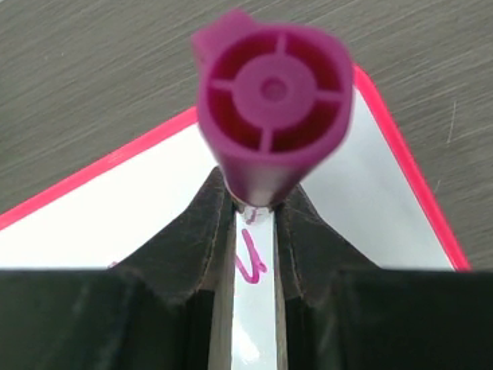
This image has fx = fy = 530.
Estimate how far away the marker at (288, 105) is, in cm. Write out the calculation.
True span ≈ 1.6 cm
Opposite edges: (197, 112), (351, 101)
Span in pixels = sqrt((351 - 197)^2 + (112 - 101)^2) = 154 px
Distance from the camera = focal length * true span / span in pixels = 530 * 1.6 / 154 = 5.5 cm
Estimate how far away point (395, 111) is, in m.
0.354
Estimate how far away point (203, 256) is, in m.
0.085
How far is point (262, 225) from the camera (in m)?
0.205
